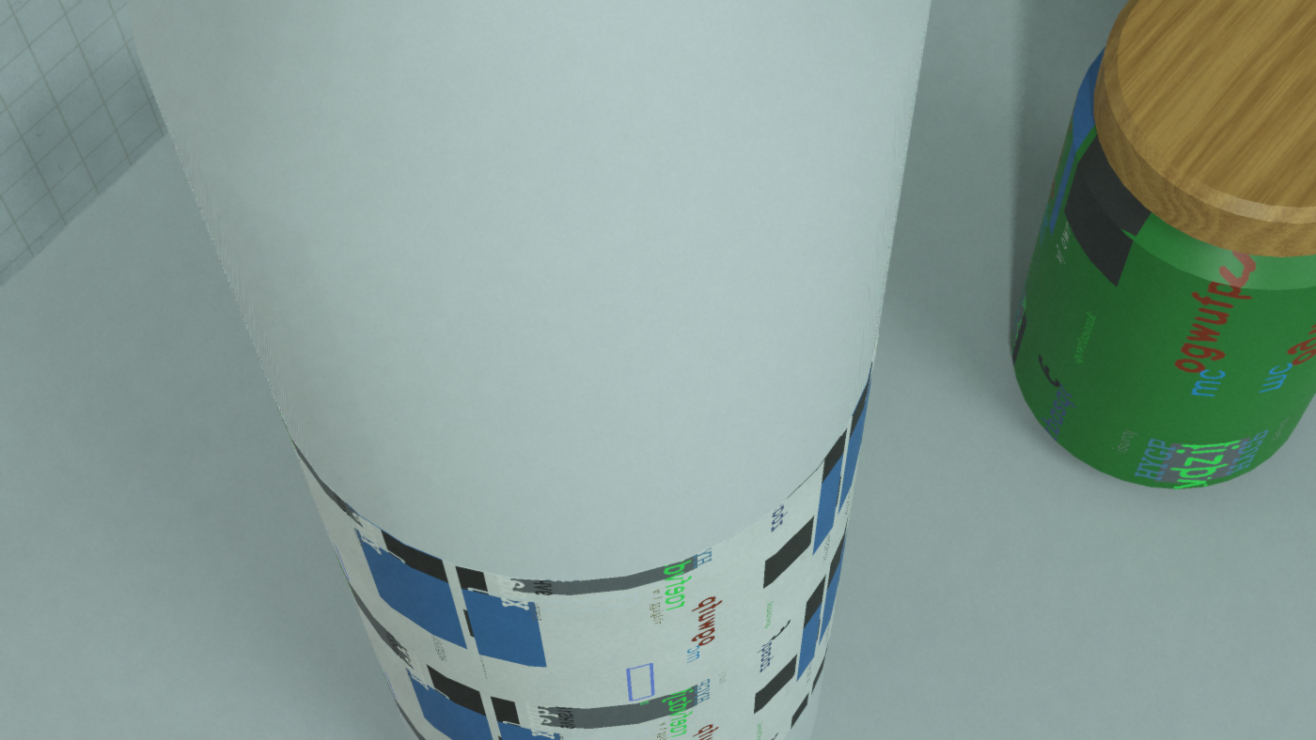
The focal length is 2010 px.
Find the distance between the surface at 89,646 and the camera. Report lengths in millimetres. Answer in JSON.
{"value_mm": 428}
closer one? the surface at 1304,197 / the surface at 902,499
Answer in JSON.
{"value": "surface at 1304,197"}
Depth check: which is nearer the camera, the surface at 385,286 or the surface at 1256,362? Answer in JSON.
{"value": "surface at 385,286"}
In this picture, how far from the camera is the surface at 775,509? Report lengths in millimetres. Answer in JSON.
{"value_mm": 271}
